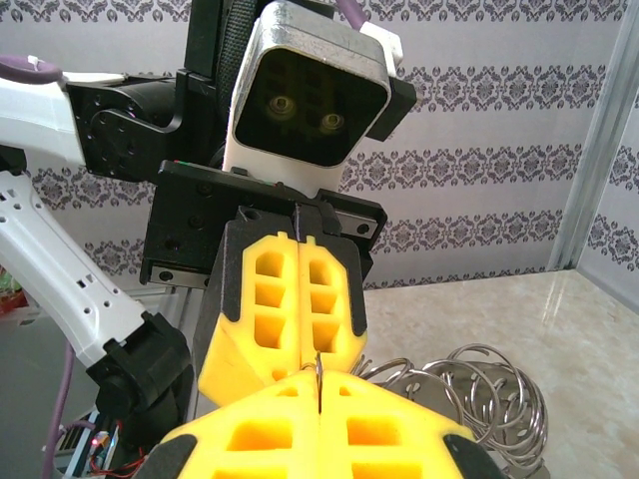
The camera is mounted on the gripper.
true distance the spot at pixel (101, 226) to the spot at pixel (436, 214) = 0.603 metres.
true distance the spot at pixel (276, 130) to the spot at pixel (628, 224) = 0.798 metres.
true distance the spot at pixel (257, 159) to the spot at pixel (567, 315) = 0.672 metres.
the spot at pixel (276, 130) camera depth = 0.142 metres.
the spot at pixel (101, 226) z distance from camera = 0.664 metres.
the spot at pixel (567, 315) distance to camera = 0.646 metres.
